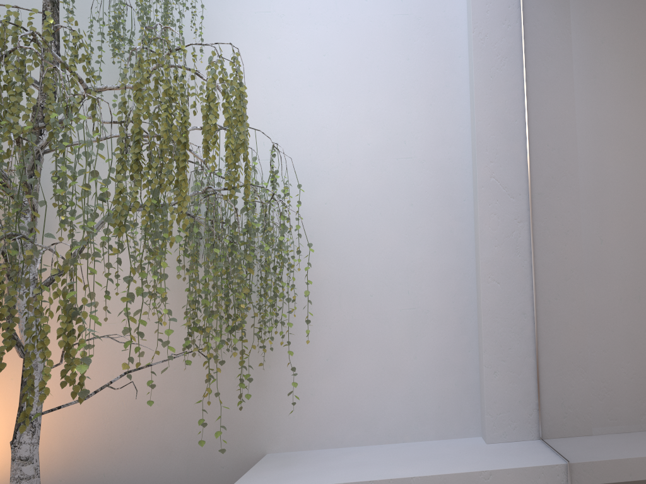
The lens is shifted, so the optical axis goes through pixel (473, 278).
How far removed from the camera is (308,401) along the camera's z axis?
2896 millimetres

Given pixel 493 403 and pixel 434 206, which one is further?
pixel 434 206

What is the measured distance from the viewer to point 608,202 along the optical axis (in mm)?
1816

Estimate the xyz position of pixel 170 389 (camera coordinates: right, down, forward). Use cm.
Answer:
(-160, 59, 282)

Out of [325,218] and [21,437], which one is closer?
[21,437]

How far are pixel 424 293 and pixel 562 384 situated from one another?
1.00m

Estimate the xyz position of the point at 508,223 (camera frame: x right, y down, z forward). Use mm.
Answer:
(195, -301, 2927)

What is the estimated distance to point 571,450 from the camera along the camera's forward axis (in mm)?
2291

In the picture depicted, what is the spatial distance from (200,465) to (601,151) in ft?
8.31

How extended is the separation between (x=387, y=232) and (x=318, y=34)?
1.24 meters

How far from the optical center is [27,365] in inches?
58.7

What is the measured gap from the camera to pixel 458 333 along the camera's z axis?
9.93 feet

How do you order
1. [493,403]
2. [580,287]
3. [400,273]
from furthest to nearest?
1. [400,273]
2. [493,403]
3. [580,287]

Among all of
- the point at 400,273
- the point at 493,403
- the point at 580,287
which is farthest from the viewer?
the point at 400,273

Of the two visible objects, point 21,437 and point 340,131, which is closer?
point 21,437

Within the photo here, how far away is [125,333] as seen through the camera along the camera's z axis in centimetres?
185

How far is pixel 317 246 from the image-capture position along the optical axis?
9.76 feet

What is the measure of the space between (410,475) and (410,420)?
674 millimetres

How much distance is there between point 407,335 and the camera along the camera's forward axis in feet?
9.82

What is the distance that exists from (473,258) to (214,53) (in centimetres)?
165

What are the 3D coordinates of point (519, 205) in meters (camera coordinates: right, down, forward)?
(0.25, -0.40, 2.94)

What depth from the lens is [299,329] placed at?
9.60ft

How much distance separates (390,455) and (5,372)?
2043mm
